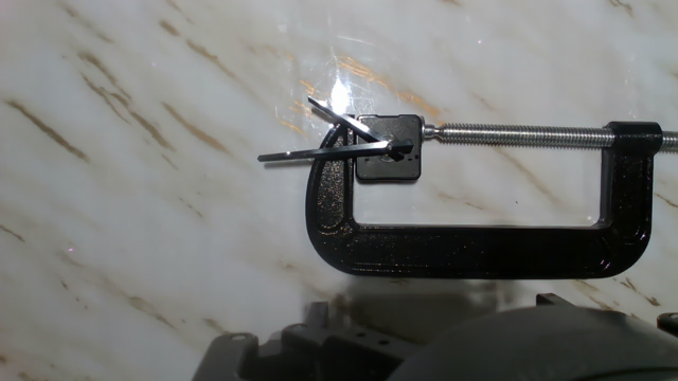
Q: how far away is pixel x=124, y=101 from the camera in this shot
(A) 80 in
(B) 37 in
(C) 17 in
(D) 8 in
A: C
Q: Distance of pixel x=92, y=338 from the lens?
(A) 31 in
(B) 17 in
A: B
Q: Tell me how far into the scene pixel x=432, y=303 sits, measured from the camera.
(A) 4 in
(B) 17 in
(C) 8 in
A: B
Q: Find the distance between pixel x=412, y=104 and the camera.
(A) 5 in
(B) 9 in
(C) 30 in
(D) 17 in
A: D
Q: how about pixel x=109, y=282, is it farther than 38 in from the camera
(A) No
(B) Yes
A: A
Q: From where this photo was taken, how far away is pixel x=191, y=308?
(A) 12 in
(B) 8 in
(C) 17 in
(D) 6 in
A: C
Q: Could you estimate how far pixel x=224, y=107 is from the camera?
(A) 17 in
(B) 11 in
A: A
